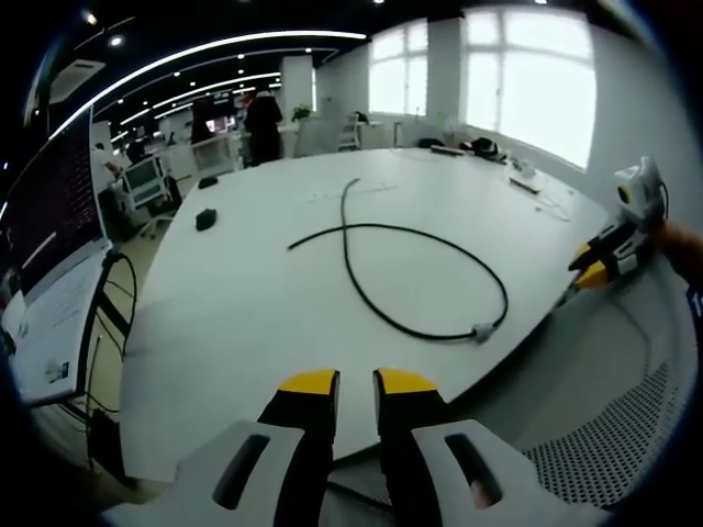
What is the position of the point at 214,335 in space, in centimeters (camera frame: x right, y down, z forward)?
(-20.0, 10.0, 27.6)

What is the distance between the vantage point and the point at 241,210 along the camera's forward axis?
595 mm

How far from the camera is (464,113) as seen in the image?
7.339 ft

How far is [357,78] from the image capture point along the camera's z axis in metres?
3.433

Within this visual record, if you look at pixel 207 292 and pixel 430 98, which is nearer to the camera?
pixel 207 292

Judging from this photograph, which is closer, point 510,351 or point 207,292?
point 510,351

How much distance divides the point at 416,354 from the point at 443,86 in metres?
3.347

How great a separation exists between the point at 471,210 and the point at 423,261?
0.317 meters

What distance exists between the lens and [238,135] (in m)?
2.313

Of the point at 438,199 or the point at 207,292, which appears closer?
the point at 207,292

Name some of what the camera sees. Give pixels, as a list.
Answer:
- small pale cable gland (480, 331)

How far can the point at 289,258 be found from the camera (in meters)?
0.413

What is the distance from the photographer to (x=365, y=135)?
2945mm

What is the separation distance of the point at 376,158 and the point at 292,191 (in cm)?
52.9

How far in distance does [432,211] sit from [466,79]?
9.281 feet

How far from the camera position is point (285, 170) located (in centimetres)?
89.7

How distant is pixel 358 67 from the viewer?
3.264m

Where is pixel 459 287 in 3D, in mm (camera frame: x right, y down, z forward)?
(171, 36, 353)
